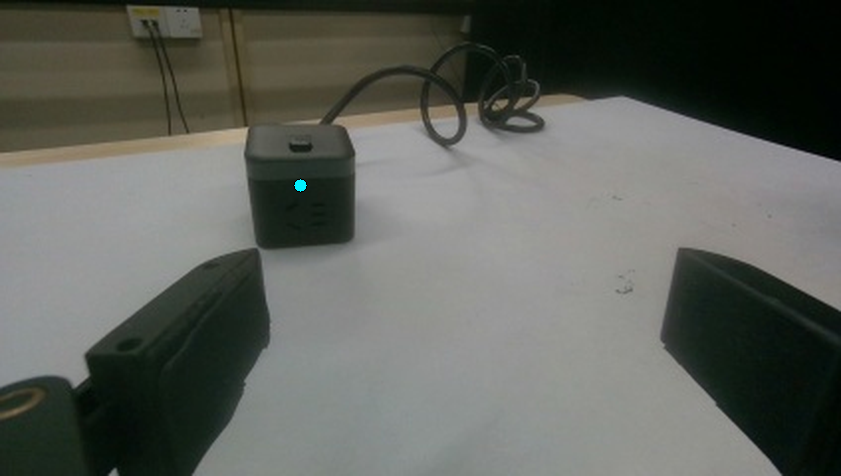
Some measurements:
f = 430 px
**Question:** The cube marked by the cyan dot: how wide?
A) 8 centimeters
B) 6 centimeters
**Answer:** B

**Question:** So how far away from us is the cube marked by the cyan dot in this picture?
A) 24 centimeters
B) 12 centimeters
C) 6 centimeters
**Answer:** A

